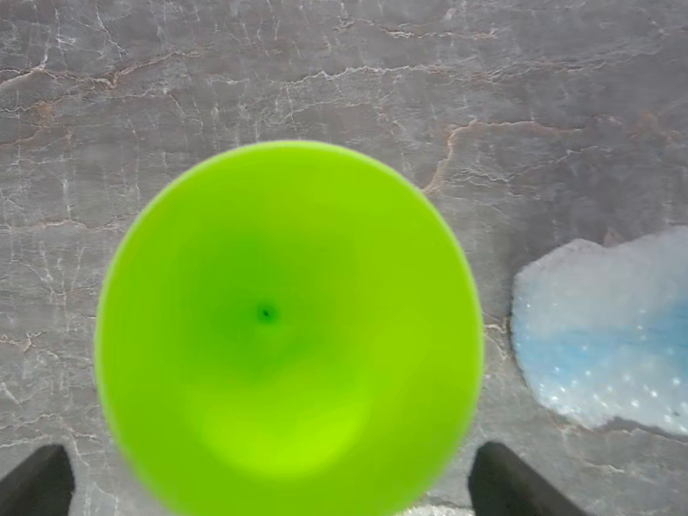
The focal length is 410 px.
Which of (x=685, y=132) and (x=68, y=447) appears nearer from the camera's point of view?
(x=68, y=447)

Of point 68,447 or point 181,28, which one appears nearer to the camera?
point 68,447

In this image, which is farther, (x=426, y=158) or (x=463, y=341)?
(x=426, y=158)

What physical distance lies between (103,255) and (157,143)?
76mm

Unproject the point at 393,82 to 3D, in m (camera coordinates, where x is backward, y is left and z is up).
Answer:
(-0.288, -0.031, 0.113)

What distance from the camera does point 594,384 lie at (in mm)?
216

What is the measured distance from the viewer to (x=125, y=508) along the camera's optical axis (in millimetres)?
218

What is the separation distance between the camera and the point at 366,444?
110mm

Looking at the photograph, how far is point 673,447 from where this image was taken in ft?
0.995

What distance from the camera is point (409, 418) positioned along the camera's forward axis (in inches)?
4.22

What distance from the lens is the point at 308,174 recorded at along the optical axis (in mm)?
102

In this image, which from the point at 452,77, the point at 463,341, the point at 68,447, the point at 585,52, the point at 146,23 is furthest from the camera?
the point at 585,52

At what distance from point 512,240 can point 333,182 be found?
0.718 ft

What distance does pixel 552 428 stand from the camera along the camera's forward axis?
0.939 ft

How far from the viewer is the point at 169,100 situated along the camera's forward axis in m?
0.249

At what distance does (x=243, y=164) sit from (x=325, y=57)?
0.215 metres

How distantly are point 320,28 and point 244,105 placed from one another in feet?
0.246

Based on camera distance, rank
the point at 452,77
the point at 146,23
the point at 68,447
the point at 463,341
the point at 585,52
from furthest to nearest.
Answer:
the point at 585,52 > the point at 452,77 > the point at 146,23 > the point at 68,447 > the point at 463,341

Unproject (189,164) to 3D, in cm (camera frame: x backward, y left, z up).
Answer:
(-24.8, 10.0, 5.7)

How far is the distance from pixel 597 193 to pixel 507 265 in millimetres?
80

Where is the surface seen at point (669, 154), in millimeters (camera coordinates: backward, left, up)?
(-330, -216, 68)

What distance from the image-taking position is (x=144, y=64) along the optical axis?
0.247 m
